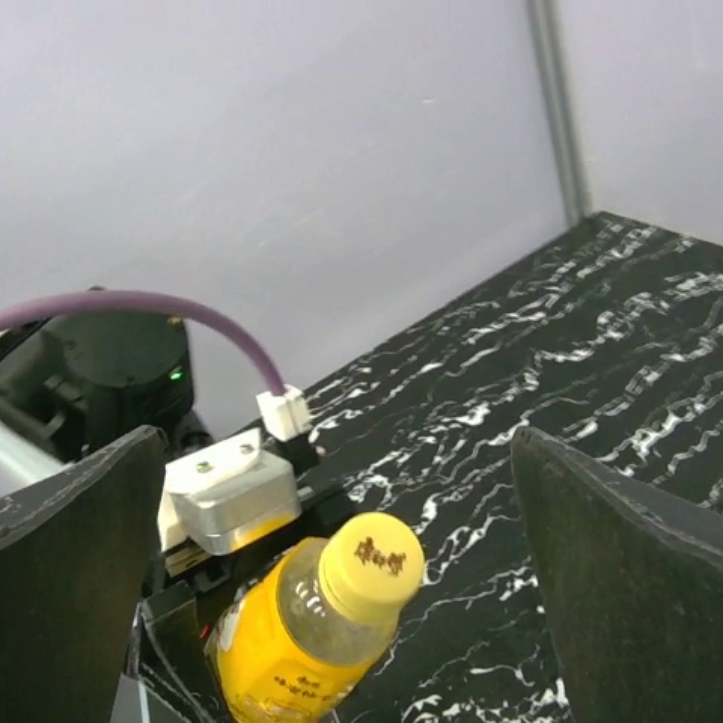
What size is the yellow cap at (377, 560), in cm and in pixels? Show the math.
Physical size ≈ 3.4 cm
Opposite edges: (335, 607), (408, 527)
Size in pixels = √((408 − 335)² + (607 − 527)²) = 108 px
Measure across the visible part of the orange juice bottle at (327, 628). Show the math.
Physical size ≈ 4.8 cm
Opposite edges: (273, 571), (366, 670)
Size in pixels = √((366 − 273)² + (670 − 571)²) = 136 px
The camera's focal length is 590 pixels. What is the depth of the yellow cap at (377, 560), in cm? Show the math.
Depth = focal length × physical size / size in pixels = 590 × 3.4 / 108 = 18.6 cm
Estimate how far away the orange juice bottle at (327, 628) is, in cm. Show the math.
Depth = focal length × physical size / size in pixels = 590 × 4.8 / 136 = 20.8 cm
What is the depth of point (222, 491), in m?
0.22
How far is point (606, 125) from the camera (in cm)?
84.5
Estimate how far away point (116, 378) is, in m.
0.26
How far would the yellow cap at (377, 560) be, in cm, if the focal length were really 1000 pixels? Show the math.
Depth = focal length × physical size / size in pixels = 1000 × 3.4 / 108 = 31.5 cm
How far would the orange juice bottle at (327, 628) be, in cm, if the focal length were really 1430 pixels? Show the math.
Depth = focal length × physical size / size in pixels = 1430 × 4.8 / 136 = 50.5 cm
